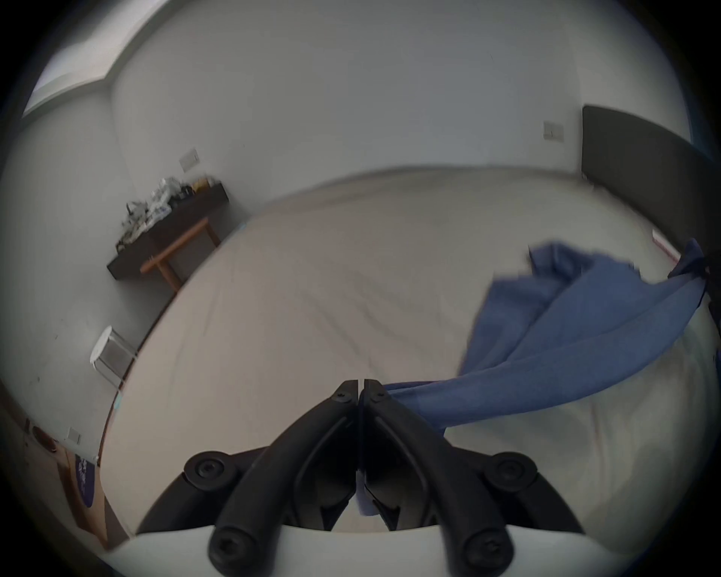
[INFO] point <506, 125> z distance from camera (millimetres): 629
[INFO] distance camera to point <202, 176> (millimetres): 955
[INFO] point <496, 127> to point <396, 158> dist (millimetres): 510
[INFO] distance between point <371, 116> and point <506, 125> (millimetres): 628
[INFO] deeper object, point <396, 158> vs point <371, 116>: point <396, 158>
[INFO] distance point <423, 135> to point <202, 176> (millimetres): 1267
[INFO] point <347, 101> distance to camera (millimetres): 691
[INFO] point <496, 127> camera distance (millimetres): 647
